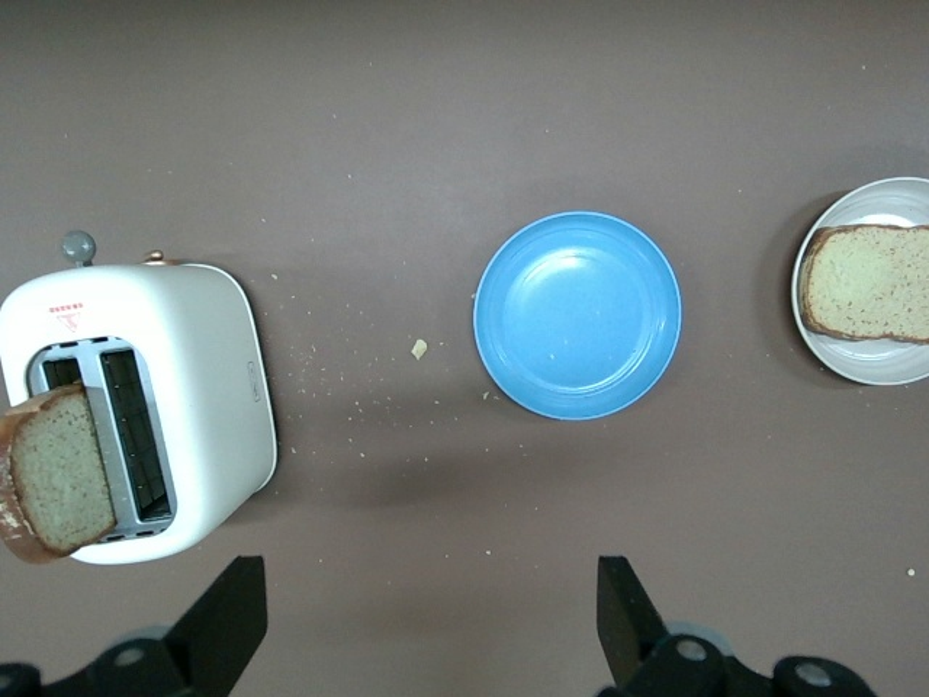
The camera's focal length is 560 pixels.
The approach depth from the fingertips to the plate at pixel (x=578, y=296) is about 15 in.
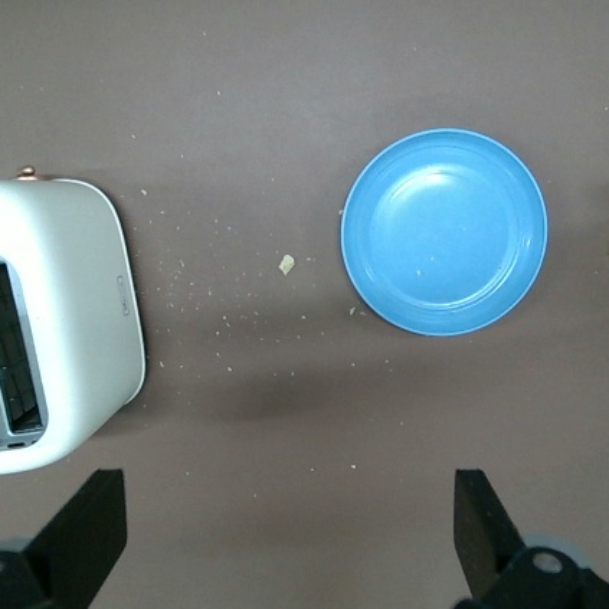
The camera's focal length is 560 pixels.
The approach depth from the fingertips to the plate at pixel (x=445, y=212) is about 15 in.
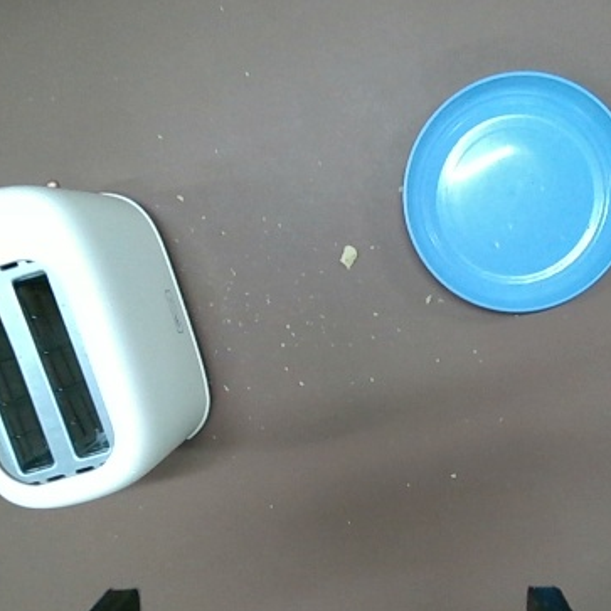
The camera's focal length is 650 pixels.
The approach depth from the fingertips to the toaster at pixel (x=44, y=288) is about 12 in.
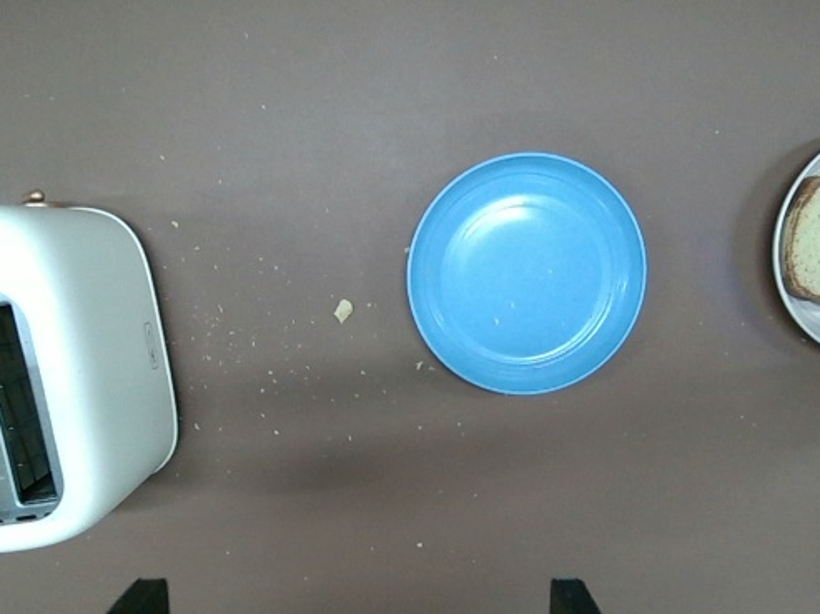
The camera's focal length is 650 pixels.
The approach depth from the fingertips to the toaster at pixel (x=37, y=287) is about 9 in.
